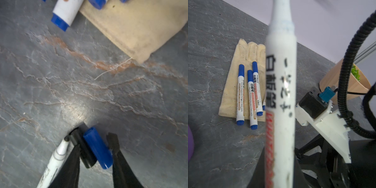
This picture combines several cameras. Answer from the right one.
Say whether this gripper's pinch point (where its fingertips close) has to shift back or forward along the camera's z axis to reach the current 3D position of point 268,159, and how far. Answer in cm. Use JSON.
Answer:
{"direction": "back", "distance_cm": 4.5}

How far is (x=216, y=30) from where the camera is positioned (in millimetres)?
289

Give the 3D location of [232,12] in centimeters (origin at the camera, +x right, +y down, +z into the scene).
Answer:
(-18.3, -28.0, 37.4)

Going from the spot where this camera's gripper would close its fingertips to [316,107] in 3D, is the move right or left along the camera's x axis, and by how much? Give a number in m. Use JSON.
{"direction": "right", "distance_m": 0.051}

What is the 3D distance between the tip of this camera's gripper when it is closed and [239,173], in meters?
0.116

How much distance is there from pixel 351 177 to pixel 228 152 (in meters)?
0.175

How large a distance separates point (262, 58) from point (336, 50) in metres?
0.566

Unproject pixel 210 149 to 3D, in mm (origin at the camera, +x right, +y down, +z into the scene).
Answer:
(-112, 81, 160)

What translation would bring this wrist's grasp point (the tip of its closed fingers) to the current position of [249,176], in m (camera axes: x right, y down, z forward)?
(-0.046, 0.076, 0.078)

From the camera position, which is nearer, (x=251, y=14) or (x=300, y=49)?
(x=251, y=14)

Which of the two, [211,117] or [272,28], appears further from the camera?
[211,117]

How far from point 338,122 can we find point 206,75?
255 mm

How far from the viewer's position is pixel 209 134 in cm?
16.8

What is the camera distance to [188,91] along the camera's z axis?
0.591 ft

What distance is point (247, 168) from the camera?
175 mm

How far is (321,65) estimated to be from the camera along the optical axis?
579mm

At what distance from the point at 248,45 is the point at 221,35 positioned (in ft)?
0.250

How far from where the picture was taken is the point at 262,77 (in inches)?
11.11

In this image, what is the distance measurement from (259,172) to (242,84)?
185mm

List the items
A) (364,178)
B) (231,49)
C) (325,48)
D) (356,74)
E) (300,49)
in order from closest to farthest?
(364,178) < (231,49) < (356,74) < (300,49) < (325,48)

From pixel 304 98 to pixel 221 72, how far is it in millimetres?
197

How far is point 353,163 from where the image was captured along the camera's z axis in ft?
0.447

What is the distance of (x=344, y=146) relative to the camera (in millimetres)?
143

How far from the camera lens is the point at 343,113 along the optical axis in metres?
0.140

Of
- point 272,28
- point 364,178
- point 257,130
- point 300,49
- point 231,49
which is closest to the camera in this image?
point 272,28

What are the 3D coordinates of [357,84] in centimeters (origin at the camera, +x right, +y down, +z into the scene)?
(22.4, -2.8, 33.3)
